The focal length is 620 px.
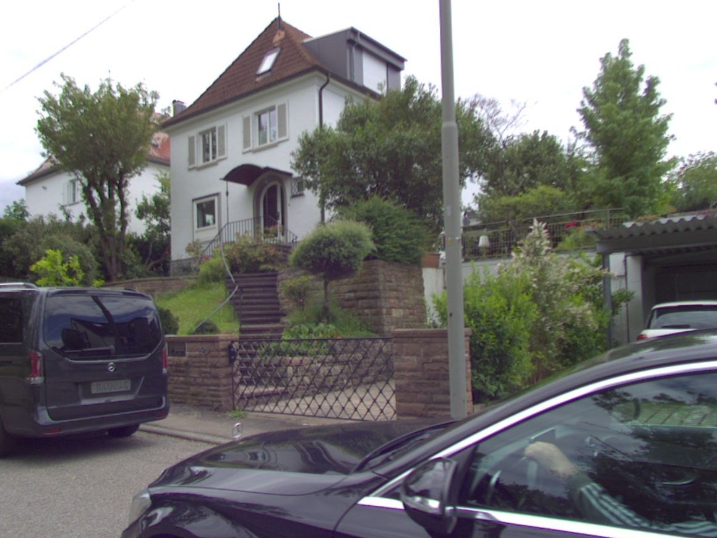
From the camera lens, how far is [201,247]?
21.7 m

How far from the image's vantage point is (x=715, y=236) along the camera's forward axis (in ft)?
38.8

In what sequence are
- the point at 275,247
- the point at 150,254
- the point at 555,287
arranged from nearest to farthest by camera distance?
1. the point at 555,287
2. the point at 275,247
3. the point at 150,254

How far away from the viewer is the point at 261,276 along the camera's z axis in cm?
1748

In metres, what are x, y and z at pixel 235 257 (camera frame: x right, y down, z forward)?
(-4.17, -0.40, 20.56)

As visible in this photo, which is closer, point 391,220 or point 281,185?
point 391,220

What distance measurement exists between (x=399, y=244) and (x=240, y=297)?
14.6 ft

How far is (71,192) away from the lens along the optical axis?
31373 mm

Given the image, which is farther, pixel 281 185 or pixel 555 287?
pixel 281 185

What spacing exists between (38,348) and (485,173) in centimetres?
1254

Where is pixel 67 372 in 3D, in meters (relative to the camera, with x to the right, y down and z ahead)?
(-3.03, 1.04, 6.08)

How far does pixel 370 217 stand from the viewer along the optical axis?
14.6m

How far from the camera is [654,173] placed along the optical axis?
15.8 meters

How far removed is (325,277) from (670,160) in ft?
32.9

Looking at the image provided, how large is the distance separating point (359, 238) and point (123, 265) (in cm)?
1496

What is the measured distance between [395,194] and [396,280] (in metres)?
2.34

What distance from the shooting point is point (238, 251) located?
19882mm

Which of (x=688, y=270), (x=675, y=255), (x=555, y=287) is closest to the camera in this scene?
(x=555, y=287)

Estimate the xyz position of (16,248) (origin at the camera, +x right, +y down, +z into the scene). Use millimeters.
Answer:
(-11983, -725, 20421)

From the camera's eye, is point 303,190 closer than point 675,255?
No

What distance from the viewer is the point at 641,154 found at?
15.3 metres

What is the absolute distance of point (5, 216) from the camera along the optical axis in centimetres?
2248

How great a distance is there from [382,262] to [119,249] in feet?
44.7
